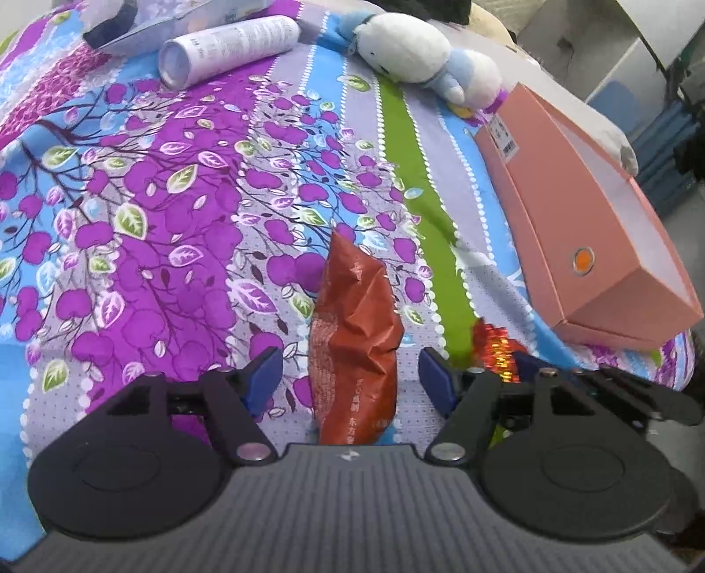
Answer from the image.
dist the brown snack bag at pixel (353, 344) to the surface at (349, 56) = 46 centimetres
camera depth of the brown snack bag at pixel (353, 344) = 14 centimetres
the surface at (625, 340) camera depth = 29 centimetres
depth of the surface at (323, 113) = 32 centimetres
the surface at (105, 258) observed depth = 15 centimetres
